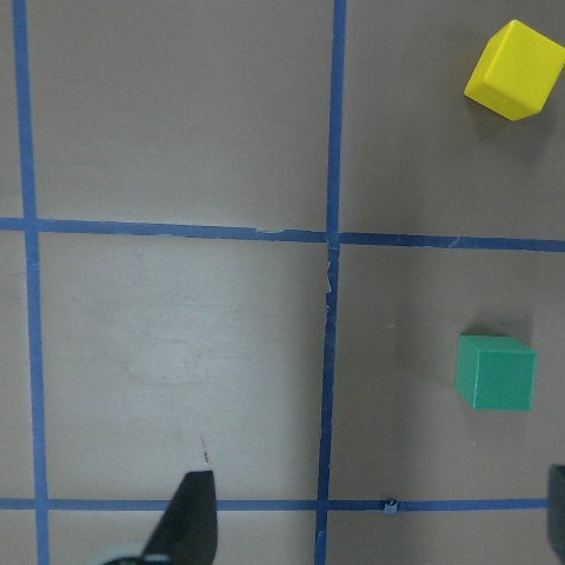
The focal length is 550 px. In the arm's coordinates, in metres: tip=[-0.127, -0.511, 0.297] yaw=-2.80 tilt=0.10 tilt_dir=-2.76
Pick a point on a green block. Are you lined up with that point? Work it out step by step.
Green block: at (494, 377)
Going straight down, the gripper lands at: (318, 313)
Offset right in the picture ≈ 0.135 m
Offset up in the picture ≈ -0.047 m
Picture right, in the arm's axes = (cos(yaw), sin(yaw)) = (cos(-2.80), sin(-2.80)) = (-0.942, -0.335)
Picture up, in the arm's axes = (-sin(yaw), cos(yaw)) = (0.335, -0.942)
Move = offset right × picture right + offset up × picture up = 0.135 × (-0.942, -0.335) + (-0.047) × (0.335, -0.942) = (-0.143, -0.001) m
Goal = tip + move = (-0.127, -0.511) + (-0.143, -0.001) = (-0.270, -0.512) m
Distance to move = √((-0.143)² + (-0.001)²) = 0.143 m
Lined up (within 0.02 m)? 0.143 ≥ 0.02, so no
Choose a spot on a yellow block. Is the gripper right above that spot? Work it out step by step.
Yellow block: at (516, 73)
Going straight down, the gripper lands at: (318, 313)
Offset right in the picture ≈ 0.144 m
Offset up in the picture ≈ 0.182 m
Picture right, in the arm's axes = (cos(yaw), sin(yaw)) = (cos(-2.80), sin(-2.80)) = (-0.942, -0.335)
Picture up, in the arm's axes = (-sin(yaw), cos(yaw)) = (0.335, -0.942)
Move = offset right × picture right + offset up × picture up = 0.144 × (-0.942, -0.335) + 0.182 × (0.335, -0.942) = (-0.075, -0.220) m
Goal = tip + move = (-0.127, -0.511) + (-0.075, -0.220) = (-0.202, -0.731) m
Distance to move = √((-0.075)² + (-0.220)²) = 0.232 m
Lined up (within 0.02 m)? 0.232 ≥ 0.02, so no
